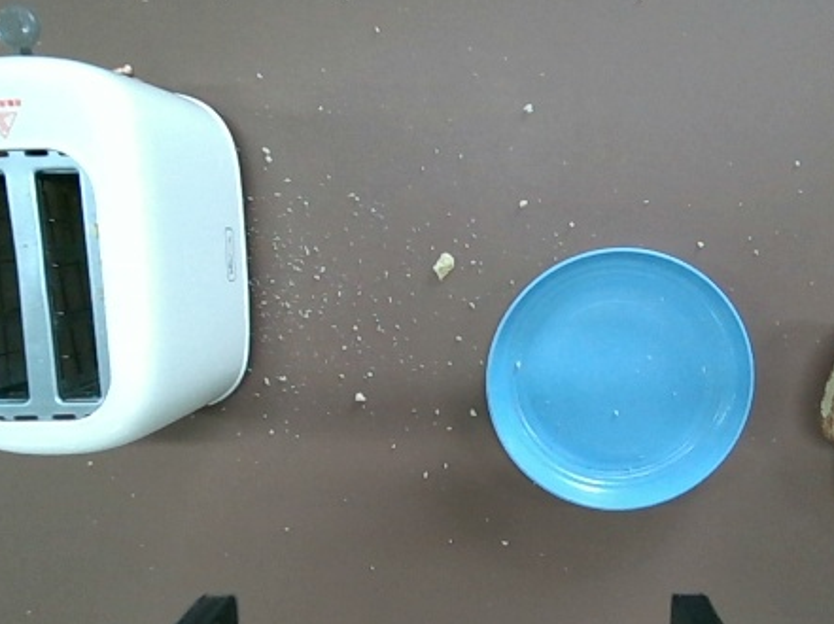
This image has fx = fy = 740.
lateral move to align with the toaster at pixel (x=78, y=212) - left 228 millimetres
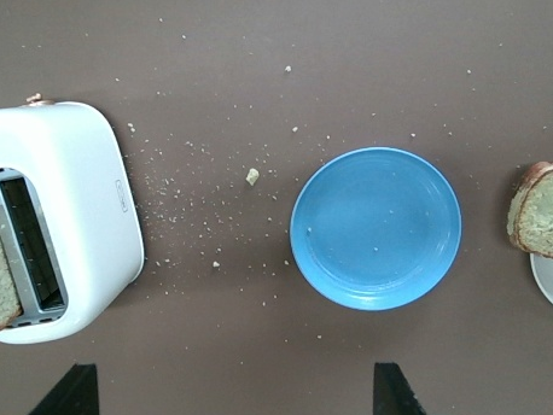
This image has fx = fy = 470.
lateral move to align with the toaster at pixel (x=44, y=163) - left 186 millimetres
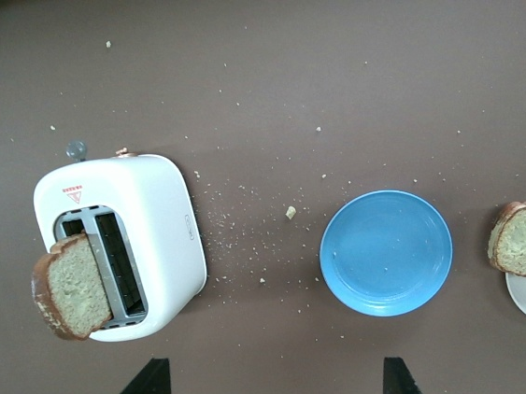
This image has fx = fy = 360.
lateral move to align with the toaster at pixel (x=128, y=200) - left 185 millimetres
